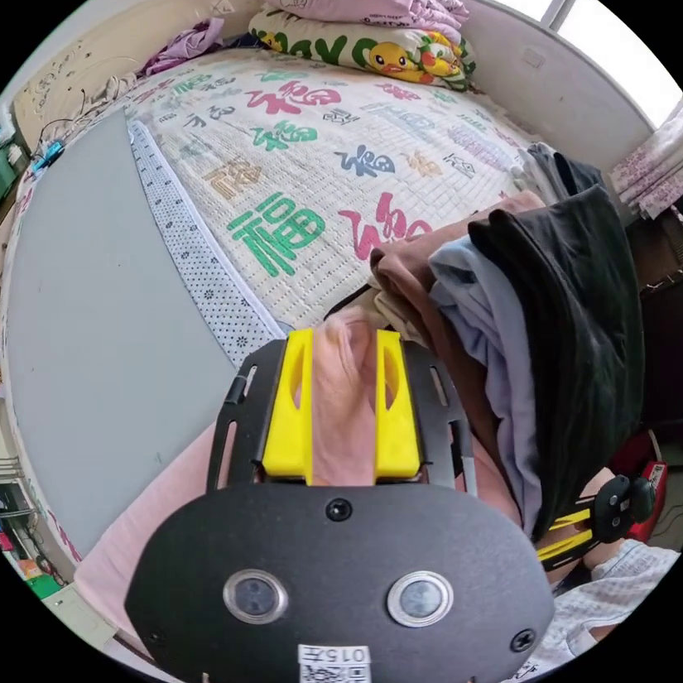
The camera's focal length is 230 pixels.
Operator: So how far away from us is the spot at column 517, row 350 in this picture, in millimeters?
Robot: The camera is 154 millimeters from the spot at column 517, row 350.
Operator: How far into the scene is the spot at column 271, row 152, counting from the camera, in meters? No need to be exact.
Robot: It's roughly 0.30 meters from the lens.
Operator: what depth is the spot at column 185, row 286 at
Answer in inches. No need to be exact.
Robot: Estimated at 9 inches.
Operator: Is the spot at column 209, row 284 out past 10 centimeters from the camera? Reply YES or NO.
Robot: YES.
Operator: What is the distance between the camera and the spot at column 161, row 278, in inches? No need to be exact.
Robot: Close to 9 inches.
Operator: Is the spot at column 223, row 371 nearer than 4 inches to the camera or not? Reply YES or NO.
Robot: NO.
